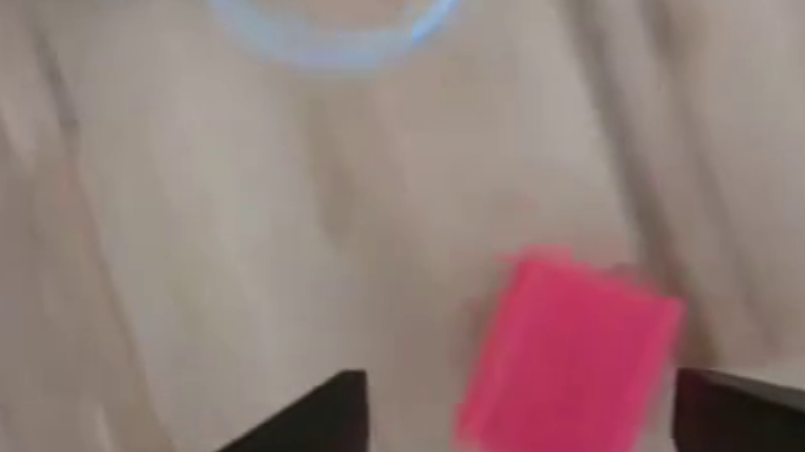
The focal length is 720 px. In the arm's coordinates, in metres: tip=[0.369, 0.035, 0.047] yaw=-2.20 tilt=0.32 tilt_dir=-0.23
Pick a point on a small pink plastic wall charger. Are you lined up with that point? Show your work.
Small pink plastic wall charger: at (571, 375)
Where the gripper would land: (526, 364)
Offset right in the image ≈ 0.008 m
Offset up in the image ≈ -0.001 m
Image right, in the arm's axes = (cos(yaw), sin(yaw)) = (cos(-2.20), sin(-2.20)) = (-0.589, -0.808)
Image up, in the arm's axes = (-sin(yaw), cos(yaw)) = (0.808, -0.589)
Move = offset right × image right + offset up × image up = 0.008 × (-0.589, -0.808) + (-0.001) × (0.808, -0.589) = (-0.006, -0.006) m
Goal = tip + move = (0.369, 0.035) + (-0.006, -0.006) = (0.363, 0.029) m
Distance to move = √((-0.006)² + (-0.006)²) = 0.008 m
Lined up (within 0.02 m)? 0.008 < 0.02, so yes
